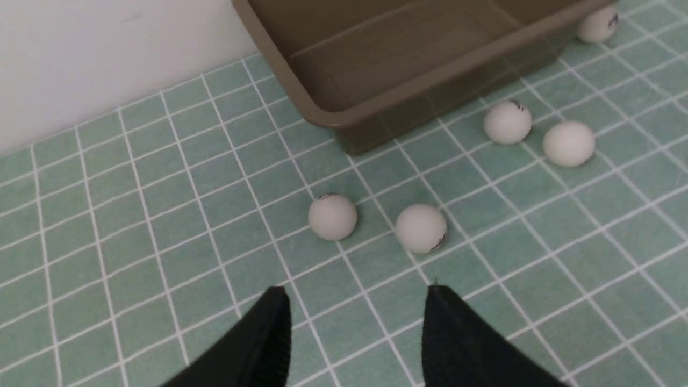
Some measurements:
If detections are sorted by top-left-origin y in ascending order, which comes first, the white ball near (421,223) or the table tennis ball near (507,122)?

The table tennis ball

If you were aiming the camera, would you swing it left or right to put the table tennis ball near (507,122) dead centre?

Right

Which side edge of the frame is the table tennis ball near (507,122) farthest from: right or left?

Left

